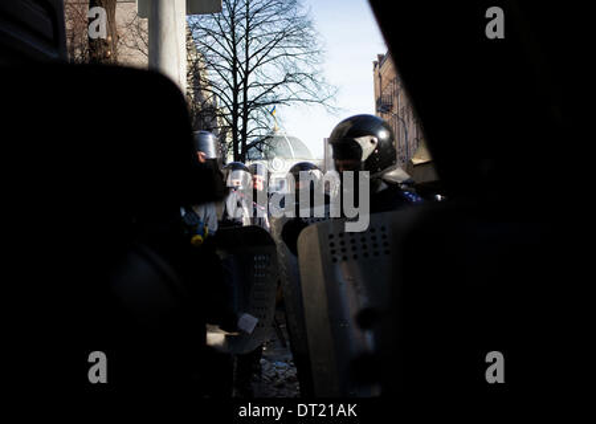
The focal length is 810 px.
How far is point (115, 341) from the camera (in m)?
1.923
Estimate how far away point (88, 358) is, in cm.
191.5
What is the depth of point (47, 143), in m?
1.956
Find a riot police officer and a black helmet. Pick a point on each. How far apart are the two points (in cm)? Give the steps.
Riot police officer: pixel (371, 158), depth ≈ 333.9 cm
Black helmet: pixel (364, 142), depth ≈ 333.3 cm
Difference in the image plane ≈ 7.1 cm
Depth difference = 333.9 - 333.3 = 0.6 cm
Straight-line distance = √(difference in the image plane² + depth difference²) = √(7.1² + 0.6²) = 7.1 cm
